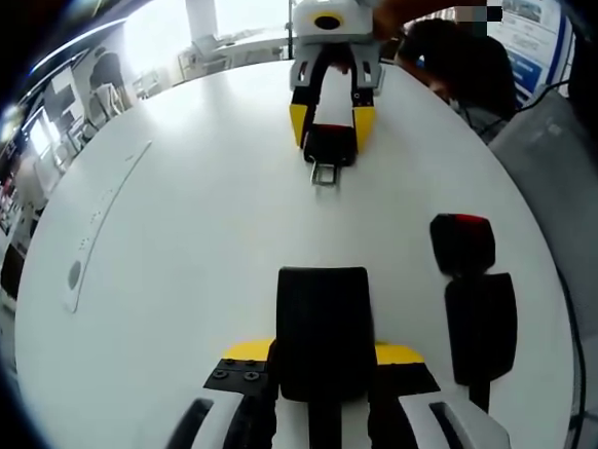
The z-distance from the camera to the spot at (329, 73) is 16.1 inches.
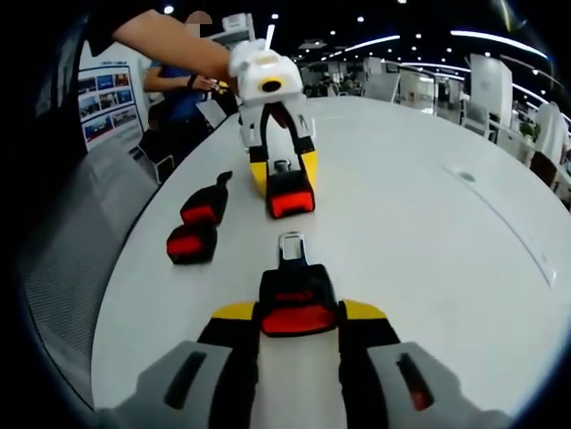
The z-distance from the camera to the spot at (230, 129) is 28.8 inches.
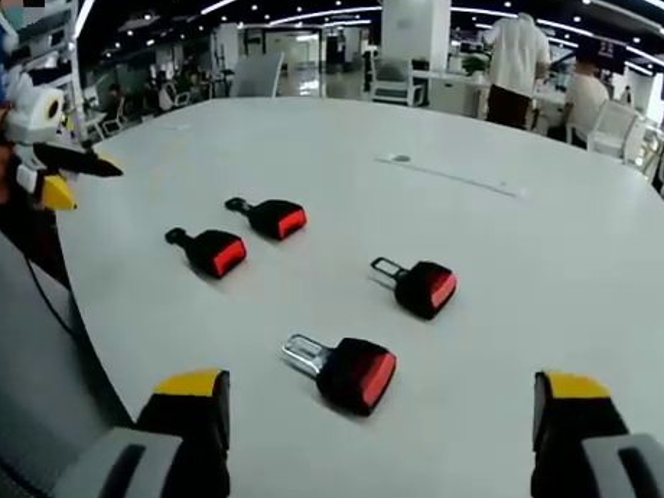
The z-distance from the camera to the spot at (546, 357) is 8.3 inches.
